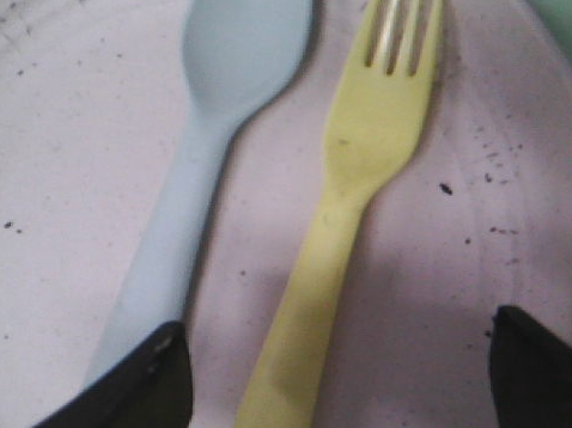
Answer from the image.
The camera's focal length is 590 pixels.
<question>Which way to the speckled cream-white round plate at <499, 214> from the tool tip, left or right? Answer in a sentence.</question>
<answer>For alignment with the speckled cream-white round plate at <499, 214>, the direction of travel is right.</answer>
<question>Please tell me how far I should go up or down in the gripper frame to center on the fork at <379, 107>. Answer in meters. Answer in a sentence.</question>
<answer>The up/down offset of the fork at <379, 107> from the tool axis, in the tool frame, is 0.040 m up.</answer>
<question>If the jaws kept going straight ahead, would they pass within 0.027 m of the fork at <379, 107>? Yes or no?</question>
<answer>No</answer>
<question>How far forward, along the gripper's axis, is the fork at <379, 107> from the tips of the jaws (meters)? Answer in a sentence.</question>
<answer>Along the gripper's pointing direction, the fork at <379, 107> lies ahead of the fingertips by 0.050 m.</answer>
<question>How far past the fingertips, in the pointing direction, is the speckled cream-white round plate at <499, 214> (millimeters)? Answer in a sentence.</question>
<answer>Along the tool axis, the speckled cream-white round plate at <499, 214> sits beyond the tool tip by 43 mm.</answer>
